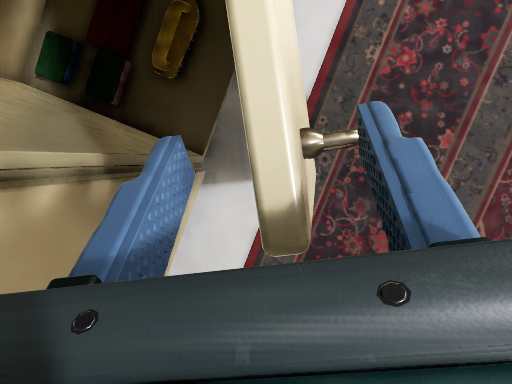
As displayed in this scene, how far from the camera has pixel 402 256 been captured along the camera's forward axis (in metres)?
0.063

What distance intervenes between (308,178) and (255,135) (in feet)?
0.299

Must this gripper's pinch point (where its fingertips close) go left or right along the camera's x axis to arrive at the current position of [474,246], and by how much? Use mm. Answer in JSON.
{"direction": "right", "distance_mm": 29}

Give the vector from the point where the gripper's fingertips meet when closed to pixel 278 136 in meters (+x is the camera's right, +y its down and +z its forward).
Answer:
(0.002, 0.001, -0.021)

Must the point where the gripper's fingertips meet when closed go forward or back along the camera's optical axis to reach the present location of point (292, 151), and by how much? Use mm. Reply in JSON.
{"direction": "back", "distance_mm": 20}

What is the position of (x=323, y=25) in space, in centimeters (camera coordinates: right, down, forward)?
(15.0, -37.0, 87.3)

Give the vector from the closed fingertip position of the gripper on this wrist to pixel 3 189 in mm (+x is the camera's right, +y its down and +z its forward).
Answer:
(-194, 17, 141)

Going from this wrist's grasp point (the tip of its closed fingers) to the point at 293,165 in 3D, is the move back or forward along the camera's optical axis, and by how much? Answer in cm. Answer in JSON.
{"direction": "back", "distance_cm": 2.0}

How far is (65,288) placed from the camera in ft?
0.243

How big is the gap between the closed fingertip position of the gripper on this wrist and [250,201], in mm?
782

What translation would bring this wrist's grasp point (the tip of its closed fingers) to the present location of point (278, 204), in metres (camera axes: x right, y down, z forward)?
(0.002, 0.023, -0.019)

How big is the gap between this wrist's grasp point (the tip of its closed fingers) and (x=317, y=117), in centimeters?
76.2

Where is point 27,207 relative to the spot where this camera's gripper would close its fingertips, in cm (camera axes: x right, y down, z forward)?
(-19.4, 3.2, 17.2)

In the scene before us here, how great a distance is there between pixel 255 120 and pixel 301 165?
0.096 feet

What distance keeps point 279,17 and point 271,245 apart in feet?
0.264

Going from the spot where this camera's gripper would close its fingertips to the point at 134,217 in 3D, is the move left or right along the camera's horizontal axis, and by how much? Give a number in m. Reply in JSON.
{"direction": "left", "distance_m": 0.040}

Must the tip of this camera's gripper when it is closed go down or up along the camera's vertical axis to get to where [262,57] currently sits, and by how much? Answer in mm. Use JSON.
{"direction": "up", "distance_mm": 25}

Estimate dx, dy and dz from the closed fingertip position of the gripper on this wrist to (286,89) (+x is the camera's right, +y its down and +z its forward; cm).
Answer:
(0.5, -1.5, -2.0)

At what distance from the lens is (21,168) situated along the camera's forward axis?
32.9 cm

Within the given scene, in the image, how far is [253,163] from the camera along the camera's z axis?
0.134 metres
